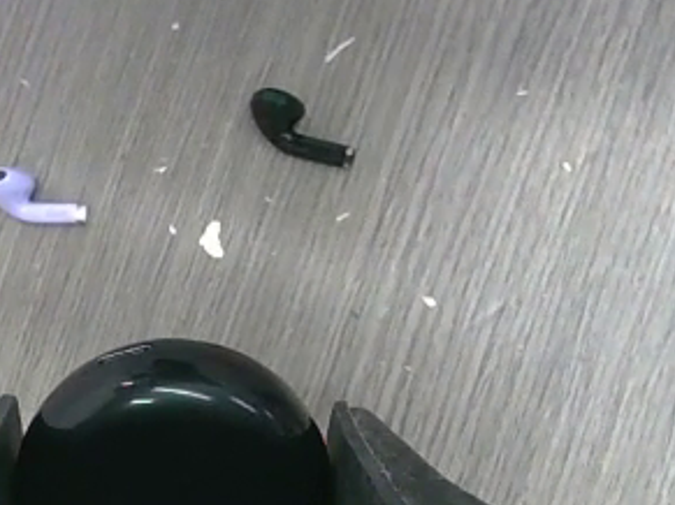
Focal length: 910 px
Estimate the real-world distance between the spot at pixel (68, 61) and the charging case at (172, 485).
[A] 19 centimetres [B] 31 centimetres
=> A
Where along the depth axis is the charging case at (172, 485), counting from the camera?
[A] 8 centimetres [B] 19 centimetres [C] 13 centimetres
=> C
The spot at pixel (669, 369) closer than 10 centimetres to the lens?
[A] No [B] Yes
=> A
